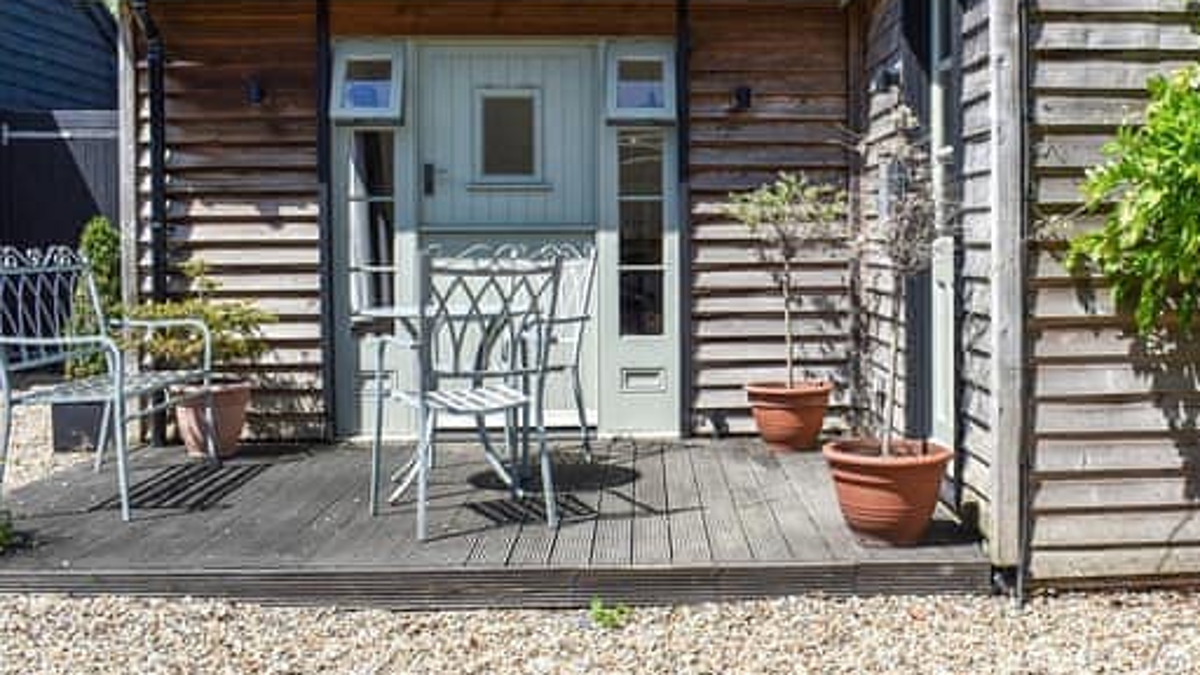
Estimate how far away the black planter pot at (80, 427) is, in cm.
594.9
